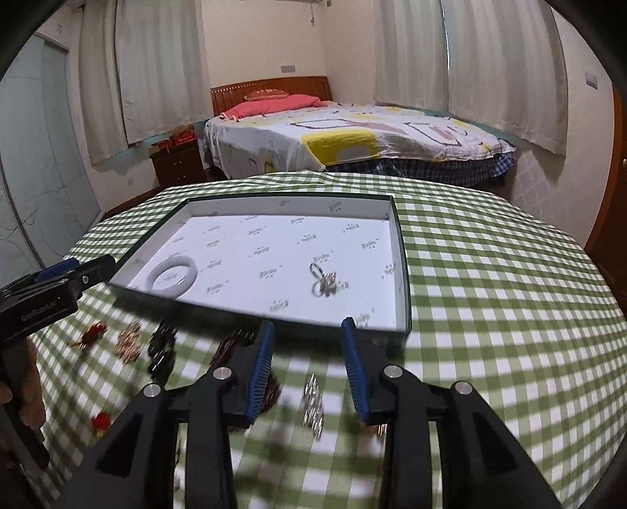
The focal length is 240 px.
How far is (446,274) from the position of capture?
0.752ft

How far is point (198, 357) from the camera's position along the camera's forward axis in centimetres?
18.1

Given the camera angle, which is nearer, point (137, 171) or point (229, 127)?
point (229, 127)

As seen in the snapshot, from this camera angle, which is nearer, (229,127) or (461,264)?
(461,264)

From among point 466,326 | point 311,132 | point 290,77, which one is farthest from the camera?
point 290,77

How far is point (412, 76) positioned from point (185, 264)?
2044 mm

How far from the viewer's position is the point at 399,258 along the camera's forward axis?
22.0 cm

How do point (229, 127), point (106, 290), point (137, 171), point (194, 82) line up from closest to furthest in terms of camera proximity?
point (106, 290) < point (229, 127) < point (194, 82) < point (137, 171)

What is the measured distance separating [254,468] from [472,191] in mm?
631

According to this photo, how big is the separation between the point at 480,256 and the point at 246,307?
28.3 centimetres

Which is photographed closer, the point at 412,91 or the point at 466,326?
the point at 466,326

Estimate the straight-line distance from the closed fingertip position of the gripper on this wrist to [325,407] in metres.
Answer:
0.062

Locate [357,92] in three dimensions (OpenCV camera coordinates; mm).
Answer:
(552, -1865, 2000)

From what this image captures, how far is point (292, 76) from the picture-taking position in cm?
211.0

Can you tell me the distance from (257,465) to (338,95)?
10.059 feet

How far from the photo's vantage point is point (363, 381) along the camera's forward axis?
0.074 metres

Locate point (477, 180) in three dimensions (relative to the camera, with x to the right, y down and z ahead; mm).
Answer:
(868, -445, 919)

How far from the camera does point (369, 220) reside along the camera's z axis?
1.040 ft

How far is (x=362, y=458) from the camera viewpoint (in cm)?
11.3

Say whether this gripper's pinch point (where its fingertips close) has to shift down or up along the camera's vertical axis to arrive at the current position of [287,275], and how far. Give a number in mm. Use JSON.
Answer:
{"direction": "up", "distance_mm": 29}

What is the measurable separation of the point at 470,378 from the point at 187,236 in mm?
391

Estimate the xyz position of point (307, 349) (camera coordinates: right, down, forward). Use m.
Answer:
(0.002, 0.064, 0.182)

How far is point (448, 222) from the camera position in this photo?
1.005 ft

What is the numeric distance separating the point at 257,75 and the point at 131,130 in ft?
4.732

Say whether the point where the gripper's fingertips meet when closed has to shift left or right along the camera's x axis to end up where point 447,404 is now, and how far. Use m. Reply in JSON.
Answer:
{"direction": "right", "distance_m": 0.046}

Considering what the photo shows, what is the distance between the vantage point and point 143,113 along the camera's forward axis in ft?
5.036

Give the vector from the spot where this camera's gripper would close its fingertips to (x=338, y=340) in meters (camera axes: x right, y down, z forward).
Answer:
(0.023, 0.015, 0.038)
